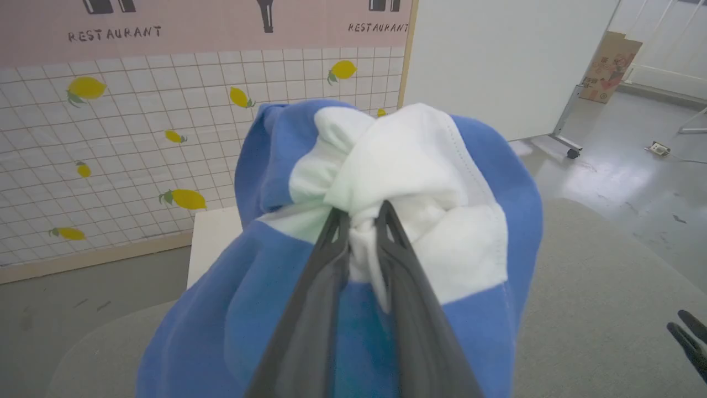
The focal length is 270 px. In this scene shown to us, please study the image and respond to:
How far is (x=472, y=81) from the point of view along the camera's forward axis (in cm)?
113.3

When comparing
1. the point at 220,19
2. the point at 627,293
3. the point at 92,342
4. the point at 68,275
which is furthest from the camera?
the point at 68,275

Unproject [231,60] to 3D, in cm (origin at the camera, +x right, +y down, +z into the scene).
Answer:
(-28.7, -30.6, 63.1)

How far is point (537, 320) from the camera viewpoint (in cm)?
40.6

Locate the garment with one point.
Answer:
[409, 176]

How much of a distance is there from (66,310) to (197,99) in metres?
0.759

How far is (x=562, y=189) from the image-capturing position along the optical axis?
1.364m

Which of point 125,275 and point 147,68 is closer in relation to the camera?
point 147,68

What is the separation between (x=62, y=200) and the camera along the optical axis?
686mm

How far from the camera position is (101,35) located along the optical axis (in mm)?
515

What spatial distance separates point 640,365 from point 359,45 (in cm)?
83.6

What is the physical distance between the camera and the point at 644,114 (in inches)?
83.99

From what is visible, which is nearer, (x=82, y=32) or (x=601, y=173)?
(x=82, y=32)

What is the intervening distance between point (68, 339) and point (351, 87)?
1059 mm

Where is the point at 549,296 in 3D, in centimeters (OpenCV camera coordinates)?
(33.1, 18.1, 44.1)

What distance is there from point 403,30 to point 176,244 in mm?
993

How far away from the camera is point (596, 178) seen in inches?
56.53

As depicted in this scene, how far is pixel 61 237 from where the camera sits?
2.461ft

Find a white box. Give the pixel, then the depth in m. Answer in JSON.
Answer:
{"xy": [212, 242], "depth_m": 0.780}
